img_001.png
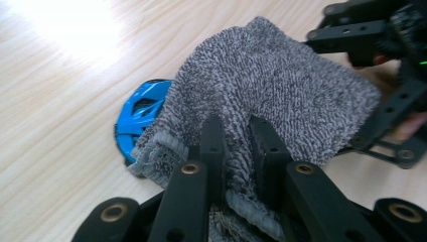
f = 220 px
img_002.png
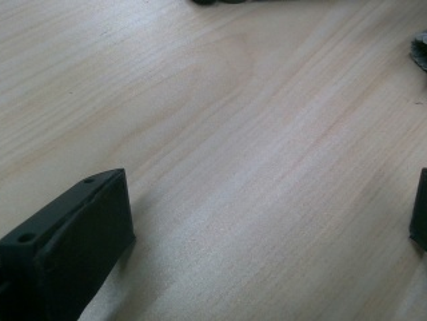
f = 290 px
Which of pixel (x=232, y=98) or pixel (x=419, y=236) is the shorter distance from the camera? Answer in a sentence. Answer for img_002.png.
That would be pixel (x=419, y=236).

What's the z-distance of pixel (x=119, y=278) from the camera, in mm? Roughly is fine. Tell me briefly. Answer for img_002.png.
About 95 mm from the camera.

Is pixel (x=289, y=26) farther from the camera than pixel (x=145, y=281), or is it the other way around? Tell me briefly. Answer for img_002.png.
Pixel (x=289, y=26), by depth.

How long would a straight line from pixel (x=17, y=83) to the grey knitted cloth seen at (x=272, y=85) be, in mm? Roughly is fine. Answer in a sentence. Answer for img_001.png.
They're about 211 mm apart.

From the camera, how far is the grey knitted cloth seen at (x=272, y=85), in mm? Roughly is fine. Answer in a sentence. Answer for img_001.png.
It's roughly 115 mm from the lens.

